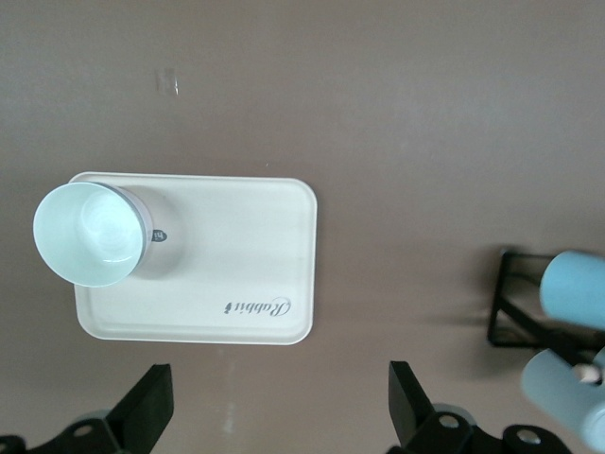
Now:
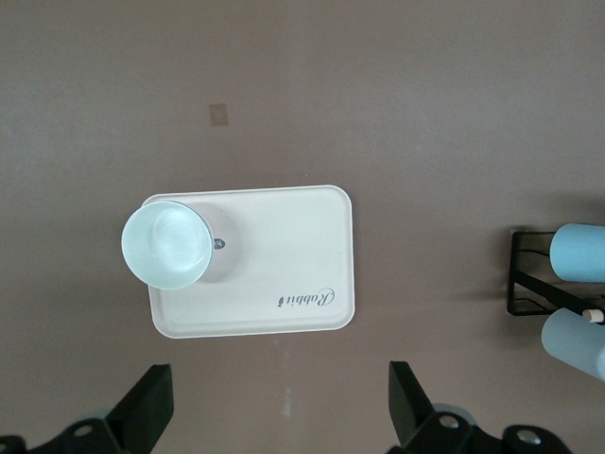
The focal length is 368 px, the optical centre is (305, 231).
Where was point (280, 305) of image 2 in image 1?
[227, 311]
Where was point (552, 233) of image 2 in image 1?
[548, 258]
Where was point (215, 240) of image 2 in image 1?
[154, 232]
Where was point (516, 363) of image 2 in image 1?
[490, 398]
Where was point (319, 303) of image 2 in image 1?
[273, 313]
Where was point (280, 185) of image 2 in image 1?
[235, 174]
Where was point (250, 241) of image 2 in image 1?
[197, 236]
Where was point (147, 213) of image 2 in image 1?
[69, 194]
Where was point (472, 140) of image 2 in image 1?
[467, 140]
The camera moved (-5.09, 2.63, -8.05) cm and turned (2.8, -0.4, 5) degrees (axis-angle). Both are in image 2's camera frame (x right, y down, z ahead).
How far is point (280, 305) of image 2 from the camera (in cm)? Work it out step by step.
Same point in image 1: (227, 311)
Lens distortion: small
Without the rotation = (227, 311) rotated by (-2.8, 0.4, -5) degrees = (237, 336)
Shift in x = 237 − 280 = -43 px
Pixels from centre = 237 − 305 = -68 px
Depth = (focal length × move right − pixels from centre × move ahead) / shift = (368 × (-5.09) − (-68) × (-8.05)) / (-43) = (-1873.12 − 547.4) / (-43) = -2420.52 / (-43) = 56.3 cm
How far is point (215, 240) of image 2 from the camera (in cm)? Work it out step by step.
Same point in image 1: (154, 232)
Lens distortion: small
Without the rotation = (154, 232) rotated by (-2.8, 0.4, -5) degrees = (158, 263)
Shift in x = 158 − 215 = -57 px
Pixels from centre = 158 − 305 = -147 px
Depth = (focal length × move right − pixels from centre × move ahead) / shift = (368 × (-5.09) − (-147) × (-8.05)) / (-57) = (-1873.12 − 1183.35) / (-57) = -3056.47 / (-57) = 53.6 cm
